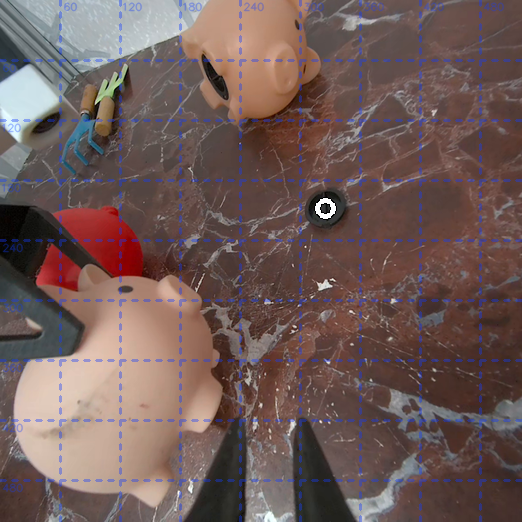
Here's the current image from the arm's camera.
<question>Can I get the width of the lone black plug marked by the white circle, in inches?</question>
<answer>1.4 inches.</answer>
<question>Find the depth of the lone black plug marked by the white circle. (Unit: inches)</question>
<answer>10.1 inches.</answer>
